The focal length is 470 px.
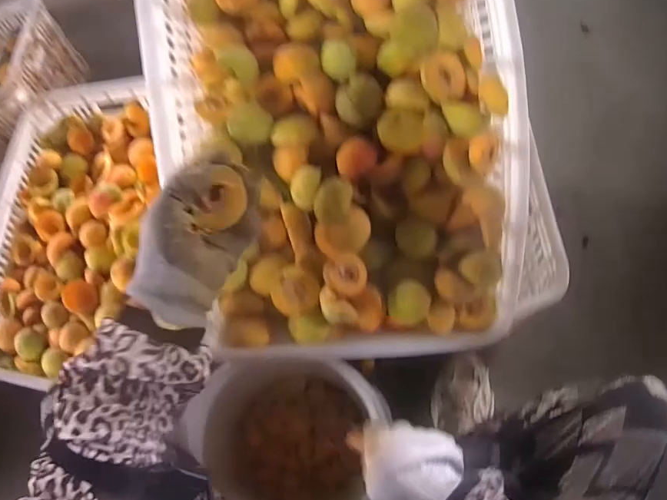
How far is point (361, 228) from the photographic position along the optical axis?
18.77 inches

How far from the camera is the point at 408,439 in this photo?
422 mm

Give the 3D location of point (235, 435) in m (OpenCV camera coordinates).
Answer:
(-0.152, 0.320, 0.752)

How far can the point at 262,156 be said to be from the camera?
0.504 metres

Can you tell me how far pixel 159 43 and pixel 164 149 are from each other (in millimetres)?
104

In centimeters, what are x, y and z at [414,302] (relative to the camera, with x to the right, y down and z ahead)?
(8.5, 5.4, 48.3)

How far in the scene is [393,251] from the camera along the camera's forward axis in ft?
1.682

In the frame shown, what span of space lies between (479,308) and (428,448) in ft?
0.525

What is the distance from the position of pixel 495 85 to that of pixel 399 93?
0.365 ft

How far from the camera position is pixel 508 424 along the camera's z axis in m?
0.511

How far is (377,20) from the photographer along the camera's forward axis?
1.557ft

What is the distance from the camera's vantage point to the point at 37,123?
2.367 ft

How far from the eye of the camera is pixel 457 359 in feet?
2.513

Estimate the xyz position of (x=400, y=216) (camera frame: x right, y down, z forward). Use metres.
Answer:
(0.074, -0.035, 0.509)

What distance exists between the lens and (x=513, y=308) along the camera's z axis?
48.8 centimetres
